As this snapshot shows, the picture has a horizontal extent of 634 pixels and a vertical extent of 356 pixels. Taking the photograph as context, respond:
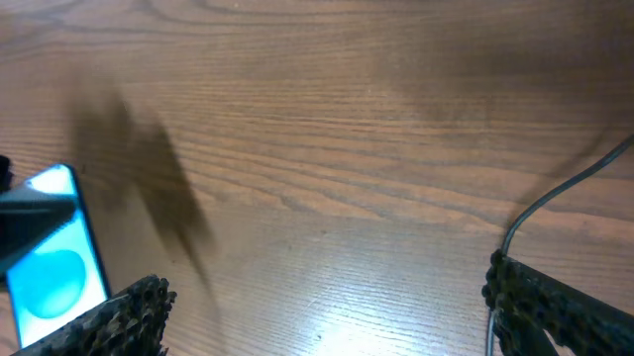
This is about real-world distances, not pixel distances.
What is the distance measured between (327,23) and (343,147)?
0.429 feet

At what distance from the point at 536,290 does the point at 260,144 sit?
29.0cm

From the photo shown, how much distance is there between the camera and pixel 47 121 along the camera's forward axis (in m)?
0.48

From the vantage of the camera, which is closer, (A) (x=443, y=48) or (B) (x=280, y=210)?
(A) (x=443, y=48)

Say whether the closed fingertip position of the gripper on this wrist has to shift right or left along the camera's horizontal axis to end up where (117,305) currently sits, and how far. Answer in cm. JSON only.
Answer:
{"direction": "left", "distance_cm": 4.6}

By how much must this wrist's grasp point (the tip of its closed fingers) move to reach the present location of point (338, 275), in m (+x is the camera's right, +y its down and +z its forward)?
(0.022, 0.055, 0.197)

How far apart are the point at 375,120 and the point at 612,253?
0.653 ft

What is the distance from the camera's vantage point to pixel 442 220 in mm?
266

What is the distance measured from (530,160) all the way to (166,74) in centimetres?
39.8

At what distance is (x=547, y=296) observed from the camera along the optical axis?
0.236 ft

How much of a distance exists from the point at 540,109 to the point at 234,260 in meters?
0.31

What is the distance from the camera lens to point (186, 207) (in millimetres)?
363

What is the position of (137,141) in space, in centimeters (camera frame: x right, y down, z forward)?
(-22.3, -4.4, 40.3)

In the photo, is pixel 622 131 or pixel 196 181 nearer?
pixel 622 131

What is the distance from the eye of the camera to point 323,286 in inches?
11.65

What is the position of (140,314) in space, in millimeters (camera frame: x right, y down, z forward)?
(-43, 34, 79)

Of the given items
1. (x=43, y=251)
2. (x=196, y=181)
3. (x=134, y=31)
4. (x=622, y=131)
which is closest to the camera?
(x=622, y=131)

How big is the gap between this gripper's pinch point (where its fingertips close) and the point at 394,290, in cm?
20.1

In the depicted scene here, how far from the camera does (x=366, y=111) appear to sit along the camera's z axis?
299mm

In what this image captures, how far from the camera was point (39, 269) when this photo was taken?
27.2cm

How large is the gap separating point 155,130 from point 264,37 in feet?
0.58

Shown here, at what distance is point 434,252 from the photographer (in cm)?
26.5

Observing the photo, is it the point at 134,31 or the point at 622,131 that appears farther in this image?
the point at 134,31

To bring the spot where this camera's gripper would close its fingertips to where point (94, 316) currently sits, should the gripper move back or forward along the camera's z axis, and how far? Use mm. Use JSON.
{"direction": "back", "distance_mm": 26}

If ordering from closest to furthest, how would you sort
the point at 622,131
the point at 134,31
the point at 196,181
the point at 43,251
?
the point at 622,131, the point at 43,251, the point at 196,181, the point at 134,31

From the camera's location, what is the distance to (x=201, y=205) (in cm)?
35.6

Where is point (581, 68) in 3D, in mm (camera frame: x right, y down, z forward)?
(203, -82, 242)
